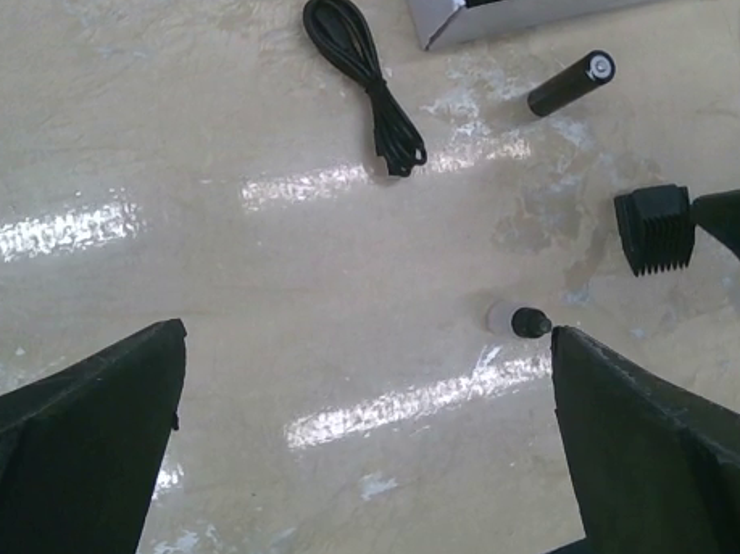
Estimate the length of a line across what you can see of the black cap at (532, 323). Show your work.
True span ≈ 2.1 cm
Opposite edges: (511, 323), (552, 323)
Apparent span = 552 - 511 = 41 px
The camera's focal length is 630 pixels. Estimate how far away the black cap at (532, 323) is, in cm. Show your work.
Distance = focal length · true span / apparent span = 630 · 2.1 / 41 = 32.3 cm
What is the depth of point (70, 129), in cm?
31.6
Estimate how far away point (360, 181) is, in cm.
35.2
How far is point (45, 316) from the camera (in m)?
0.31
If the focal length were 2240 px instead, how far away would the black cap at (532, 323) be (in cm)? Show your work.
Distance = focal length · true span / apparent span = 2240 · 2.1 / 41 = 114.7 cm
